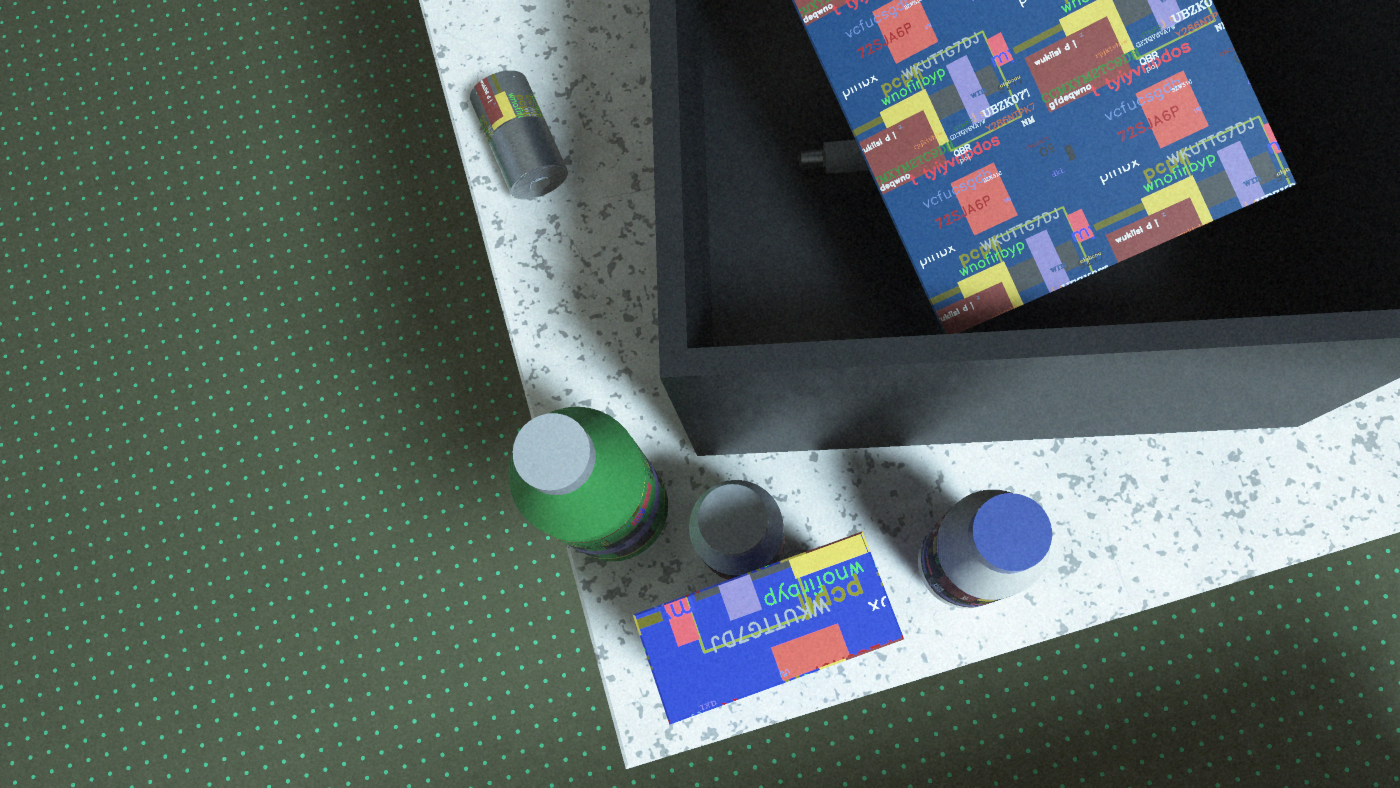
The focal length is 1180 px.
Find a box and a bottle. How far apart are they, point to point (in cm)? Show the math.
Box: at (767, 627), depth ≈ 41.8 cm
Bottle: at (985, 549), depth ≈ 45.4 cm
Gap in the image plane ≈ 8.9 cm
Depth gap = 45.4 - 41.8 = 3.6 cm
Straight-line distance = sqrt(gap in the image plane^2 + depth gap^2) = sqrt(8.9^2 + 3.6^2) = 9.6 cm
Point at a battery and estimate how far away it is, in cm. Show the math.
Location: (518, 134)
Edges: (491, 75), (544, 194)
Apparent size = sqrt((544 - 491)^2 + (194 - 75)^2) = 130 px
Actual size ≈ 6.8 cm
Distance = focal length * actual size / apparent size = 1180 * 6.8 / 130 = 61.7 cm
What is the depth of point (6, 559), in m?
1.385
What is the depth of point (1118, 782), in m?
1.233
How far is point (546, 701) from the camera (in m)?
1.298
